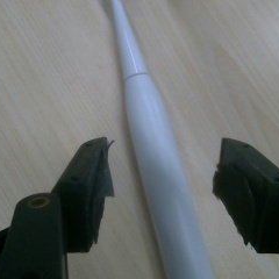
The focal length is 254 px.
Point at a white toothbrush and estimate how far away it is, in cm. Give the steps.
Pixel: (153, 151)
Opposite edges: (134, 147), (173, 136)
Apparent span = sqrt((173 - 134)^2 + (147 - 136)^2) = 41 px
Physical span: about 2.4 cm
Distance from the camera = focal length * physical span / apparent span = 254 * 2.4 / 41 = 14.9 cm
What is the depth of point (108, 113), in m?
0.165
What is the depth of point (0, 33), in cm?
16.2
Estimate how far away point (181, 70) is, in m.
0.178
